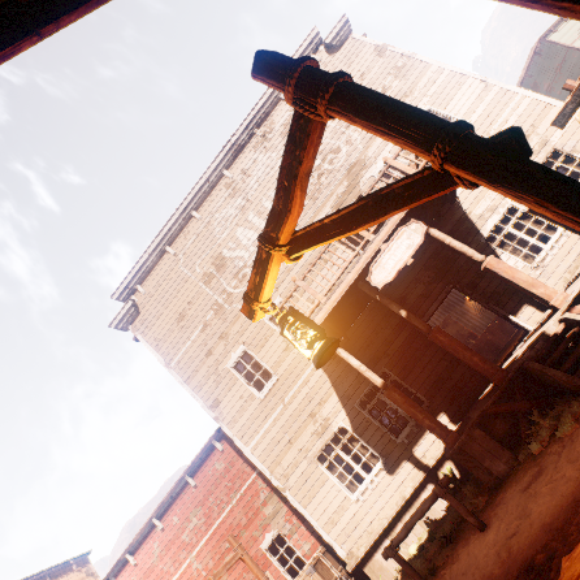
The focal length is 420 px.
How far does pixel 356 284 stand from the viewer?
10.5 meters

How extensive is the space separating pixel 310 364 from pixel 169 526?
30.3 feet

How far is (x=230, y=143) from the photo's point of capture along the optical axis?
52.0 feet

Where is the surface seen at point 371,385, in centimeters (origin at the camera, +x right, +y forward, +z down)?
(230, 1242, 276)

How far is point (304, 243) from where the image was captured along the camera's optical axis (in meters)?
2.59

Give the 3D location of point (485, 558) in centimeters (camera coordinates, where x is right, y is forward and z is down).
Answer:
(277, 634, 384)

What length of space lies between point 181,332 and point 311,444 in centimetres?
592

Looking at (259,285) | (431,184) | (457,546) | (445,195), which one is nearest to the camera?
(431,184)

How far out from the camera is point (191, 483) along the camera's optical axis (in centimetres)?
1623

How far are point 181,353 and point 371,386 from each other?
259 inches

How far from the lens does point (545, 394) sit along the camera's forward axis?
8.82m

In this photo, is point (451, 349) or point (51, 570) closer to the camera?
point (451, 349)

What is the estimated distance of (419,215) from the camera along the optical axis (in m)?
11.7

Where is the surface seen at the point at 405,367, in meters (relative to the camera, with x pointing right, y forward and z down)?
(3.22, 12.28, 2.20)

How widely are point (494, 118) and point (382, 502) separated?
11.8 m

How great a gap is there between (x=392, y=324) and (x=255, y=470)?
7.79 meters

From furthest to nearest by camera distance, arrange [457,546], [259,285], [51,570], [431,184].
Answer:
[51,570] > [457,546] > [259,285] > [431,184]

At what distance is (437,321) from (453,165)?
23314 millimetres

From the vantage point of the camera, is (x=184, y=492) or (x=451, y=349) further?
(x=184, y=492)

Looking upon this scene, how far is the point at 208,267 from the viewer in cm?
1512

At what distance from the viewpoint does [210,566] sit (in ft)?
50.4

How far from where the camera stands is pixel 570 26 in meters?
33.0

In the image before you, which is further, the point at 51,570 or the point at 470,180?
the point at 51,570
